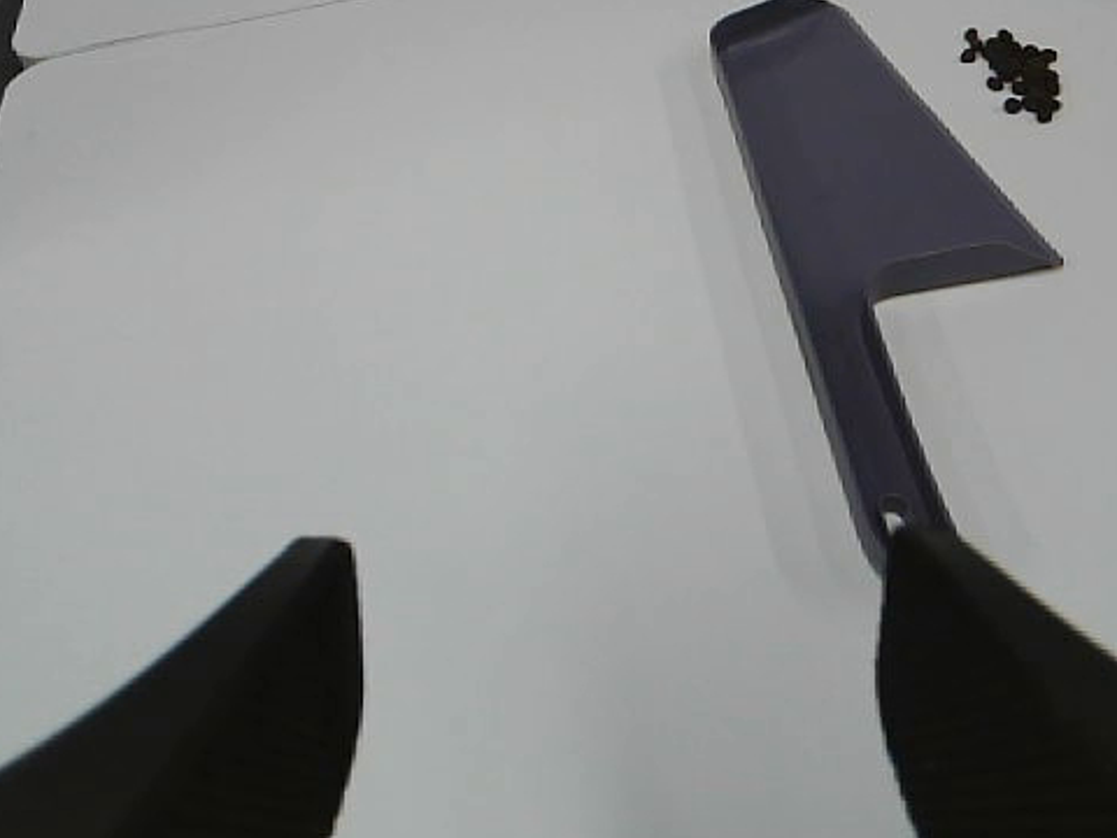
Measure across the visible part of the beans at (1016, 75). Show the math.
Physical size ≈ 5.2 cm
Endpoints: (961, 52), (1060, 94)
Size in the image = sqrt((1060 - 961)^2 + (94 - 52)^2) = 108 px
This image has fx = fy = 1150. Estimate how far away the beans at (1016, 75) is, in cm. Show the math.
Distance from the camera = focal length * physical size / size in the image = 1150 * 5.2 / 108 = 55.4 cm
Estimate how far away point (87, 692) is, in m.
0.414
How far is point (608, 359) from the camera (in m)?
0.480
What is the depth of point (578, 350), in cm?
48.5
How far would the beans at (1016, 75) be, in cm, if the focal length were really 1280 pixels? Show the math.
Distance from the camera = focal length * physical size / size in the image = 1280 * 5.2 / 108 = 61.6 cm
